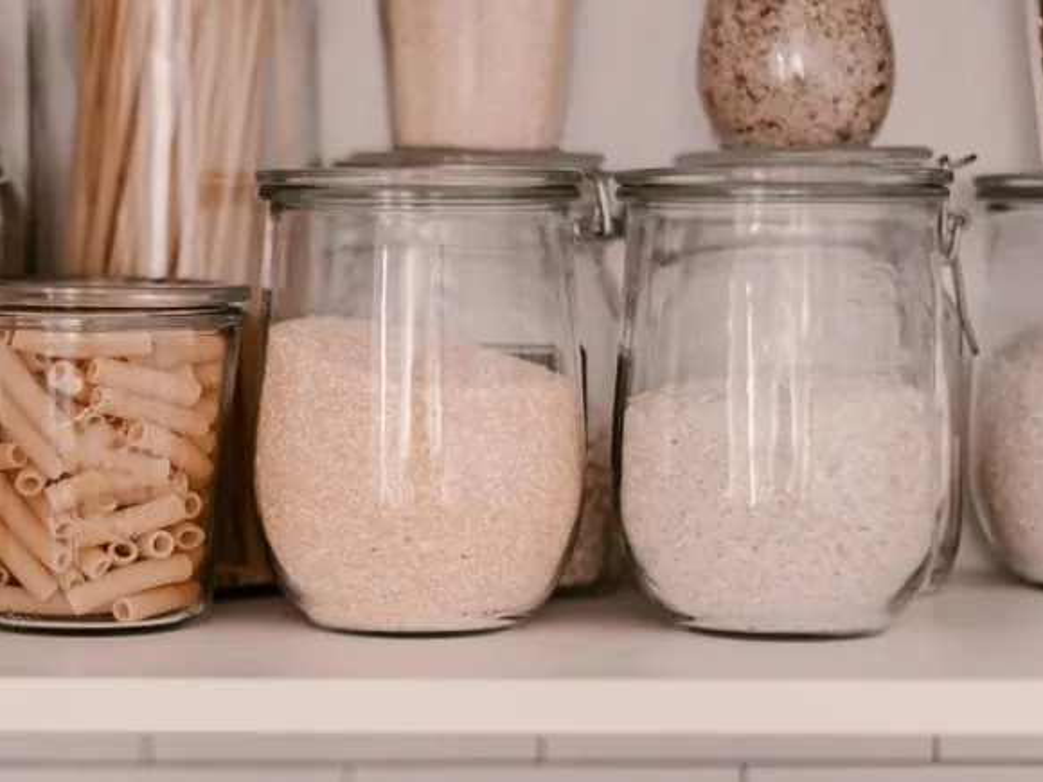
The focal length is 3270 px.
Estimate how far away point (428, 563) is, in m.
1.025
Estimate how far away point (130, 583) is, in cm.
103.5
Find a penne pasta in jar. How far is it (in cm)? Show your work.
Position in the image: (87, 444)
Opposite edges: (83, 284), (96, 628)
Span in the image = sqrt((96 - 83)^2 + (628 - 284)^2) = 344 px
Real span ≈ 10.9 cm
Depth = focal length * real span / span in the image = 3270 * 10.9 / 344 = 103.6 cm
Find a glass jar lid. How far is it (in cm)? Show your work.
Position in the image: (786, 180)
Opposite edges: (615, 180), (952, 180)
Span in the image = 952 - 615 = 337 px
Real span ≈ 10.7 cm
Depth = focal length * real span / span in the image = 3270 * 10.7 / 337 = 103.8 cm
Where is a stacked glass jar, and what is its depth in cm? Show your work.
Position in the image: (788, 392)
Opposite edges: (775, 631), (795, 164)
Span in the image = sqrt((795 - 775)^2 + (631 - 164)^2) = 467 px
Real span ≈ 14.9 cm
Depth = focal length * real span / span in the image = 3270 * 14.9 / 467 = 104.3 cm
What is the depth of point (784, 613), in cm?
102.9
